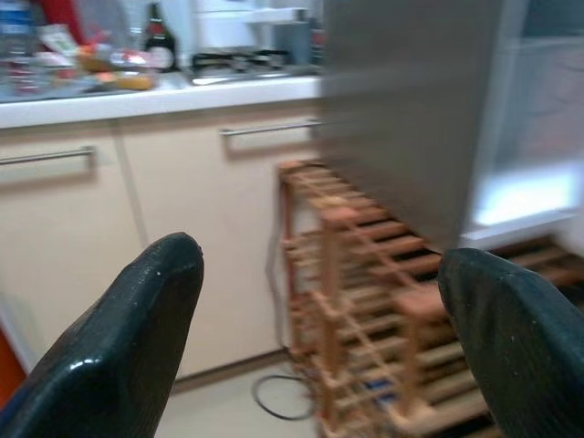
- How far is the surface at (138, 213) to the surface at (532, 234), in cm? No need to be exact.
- Approx. 70cm
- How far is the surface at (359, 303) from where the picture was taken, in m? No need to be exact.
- Approx. 0.69m
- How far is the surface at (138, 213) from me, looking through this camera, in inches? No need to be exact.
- Approx. 30in
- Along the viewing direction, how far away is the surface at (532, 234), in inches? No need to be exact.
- Approx. 19in
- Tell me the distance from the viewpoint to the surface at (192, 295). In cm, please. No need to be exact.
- Approx. 9cm
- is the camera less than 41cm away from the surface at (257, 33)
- No
